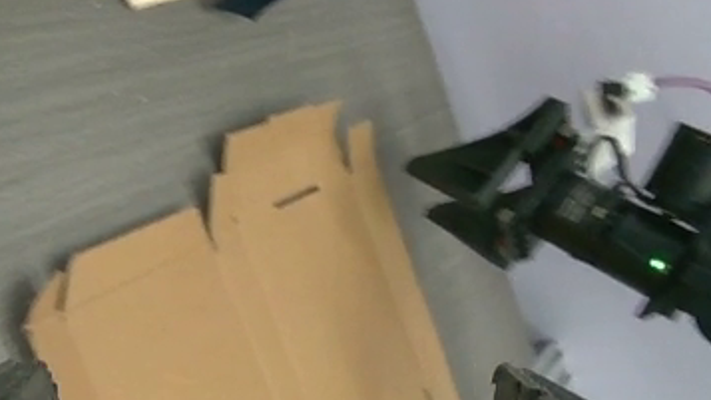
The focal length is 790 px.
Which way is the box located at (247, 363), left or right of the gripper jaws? Left.
